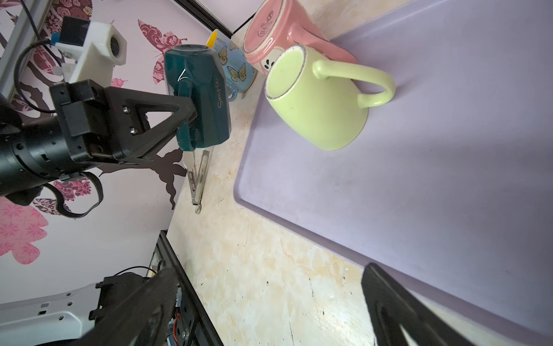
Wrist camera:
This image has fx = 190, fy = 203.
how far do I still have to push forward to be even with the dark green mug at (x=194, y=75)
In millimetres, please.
It's 185 millimetres.

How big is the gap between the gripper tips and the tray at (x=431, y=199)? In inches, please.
Close to 6.1 inches.

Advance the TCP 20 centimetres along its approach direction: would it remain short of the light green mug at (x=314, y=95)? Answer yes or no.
no

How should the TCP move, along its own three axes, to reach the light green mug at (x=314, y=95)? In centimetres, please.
Move the gripper 4.1 centimetres right, 6.2 centimetres up and 13.3 centimetres forward.

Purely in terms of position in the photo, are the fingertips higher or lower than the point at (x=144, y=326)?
The fingertips are higher in the photo.

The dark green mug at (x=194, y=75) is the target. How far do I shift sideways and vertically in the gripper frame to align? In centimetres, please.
The alignment correction needed for the dark green mug at (x=194, y=75) in the tool frame is 9.0 centimetres left and 7.6 centimetres up.

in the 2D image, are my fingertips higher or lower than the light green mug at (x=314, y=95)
The fingertips are lower in the 2D image.

